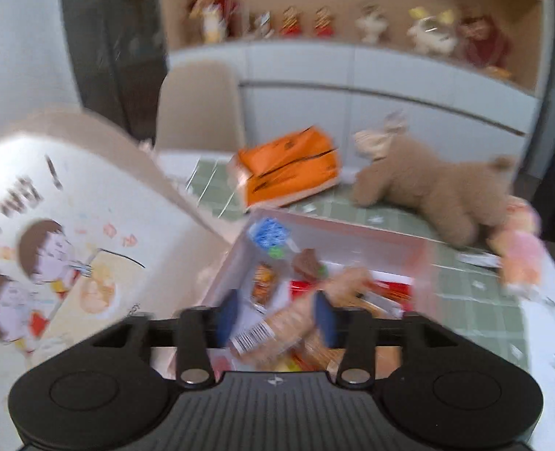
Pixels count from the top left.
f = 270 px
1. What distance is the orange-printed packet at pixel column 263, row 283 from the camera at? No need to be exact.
Estimated at 0.28 m.
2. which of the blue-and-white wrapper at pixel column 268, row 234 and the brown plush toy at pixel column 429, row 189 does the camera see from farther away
The brown plush toy is further.
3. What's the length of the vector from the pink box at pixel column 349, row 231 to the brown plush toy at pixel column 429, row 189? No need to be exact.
About 0.16 m apart.
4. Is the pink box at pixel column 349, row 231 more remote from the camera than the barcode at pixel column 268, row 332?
Yes.
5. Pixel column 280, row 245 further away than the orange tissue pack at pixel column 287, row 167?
No.
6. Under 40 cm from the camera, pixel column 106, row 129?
Yes.
